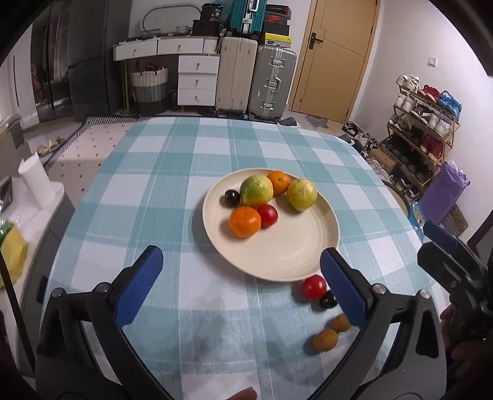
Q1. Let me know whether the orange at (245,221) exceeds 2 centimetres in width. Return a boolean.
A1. true

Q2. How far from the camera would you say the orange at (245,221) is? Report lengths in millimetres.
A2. 227

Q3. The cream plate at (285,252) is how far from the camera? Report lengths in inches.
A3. 9.3

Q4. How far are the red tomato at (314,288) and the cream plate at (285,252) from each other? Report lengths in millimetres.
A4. 67

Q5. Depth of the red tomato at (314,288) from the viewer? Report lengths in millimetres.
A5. 180

